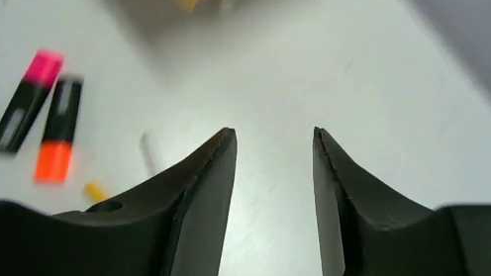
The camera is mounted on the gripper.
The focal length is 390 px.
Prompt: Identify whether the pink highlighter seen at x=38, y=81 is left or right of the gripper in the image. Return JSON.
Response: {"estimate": "left"}

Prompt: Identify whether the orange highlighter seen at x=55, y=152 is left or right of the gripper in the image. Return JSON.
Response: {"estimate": "left"}

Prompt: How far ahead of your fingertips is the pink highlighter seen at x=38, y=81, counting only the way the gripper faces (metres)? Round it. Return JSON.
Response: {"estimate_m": 0.17}

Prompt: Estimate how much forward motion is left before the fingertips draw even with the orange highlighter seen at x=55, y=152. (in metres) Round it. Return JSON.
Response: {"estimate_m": 0.10}

